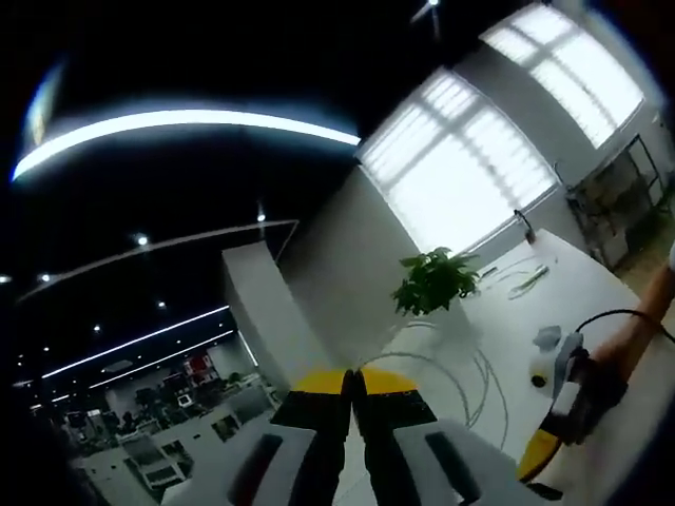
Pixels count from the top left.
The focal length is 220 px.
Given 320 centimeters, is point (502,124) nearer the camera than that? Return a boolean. True
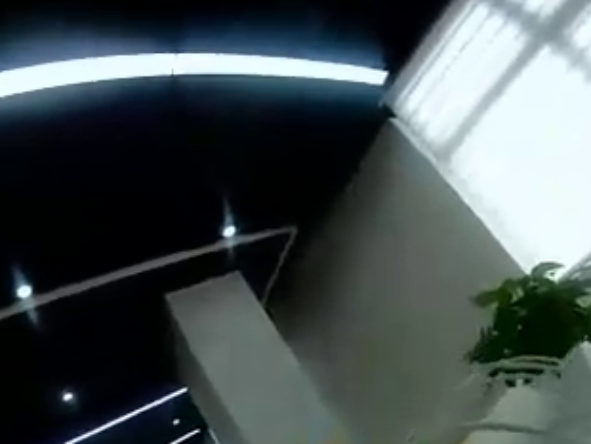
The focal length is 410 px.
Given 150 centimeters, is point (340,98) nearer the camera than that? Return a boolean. False
